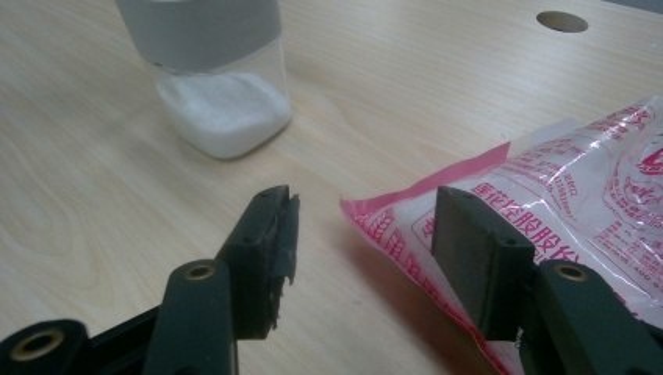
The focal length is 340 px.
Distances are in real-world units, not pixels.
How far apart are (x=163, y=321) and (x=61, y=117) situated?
0.281 meters

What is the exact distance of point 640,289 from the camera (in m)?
0.111

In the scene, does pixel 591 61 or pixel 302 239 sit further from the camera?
pixel 591 61

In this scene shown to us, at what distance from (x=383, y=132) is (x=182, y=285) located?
0.658ft

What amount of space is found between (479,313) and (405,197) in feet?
0.323

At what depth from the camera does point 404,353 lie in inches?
5.94

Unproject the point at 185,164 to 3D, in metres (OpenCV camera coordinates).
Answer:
(-0.097, -0.015, 0.225)

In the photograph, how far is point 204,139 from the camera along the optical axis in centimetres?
21.4

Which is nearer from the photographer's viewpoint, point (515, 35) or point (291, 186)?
point (291, 186)

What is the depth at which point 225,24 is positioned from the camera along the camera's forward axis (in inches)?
6.33

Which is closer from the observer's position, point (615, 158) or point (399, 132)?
point (615, 158)

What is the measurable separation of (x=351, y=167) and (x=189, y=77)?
107 millimetres

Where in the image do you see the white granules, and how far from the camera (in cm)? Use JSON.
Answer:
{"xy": [222, 110], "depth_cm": 20.1}

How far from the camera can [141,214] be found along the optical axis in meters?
0.199

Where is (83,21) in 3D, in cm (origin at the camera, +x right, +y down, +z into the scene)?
(-26.5, -17.8, 36.1)

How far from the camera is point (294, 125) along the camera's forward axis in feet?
0.814

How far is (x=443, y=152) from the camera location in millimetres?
230

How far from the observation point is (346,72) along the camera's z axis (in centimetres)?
29.3
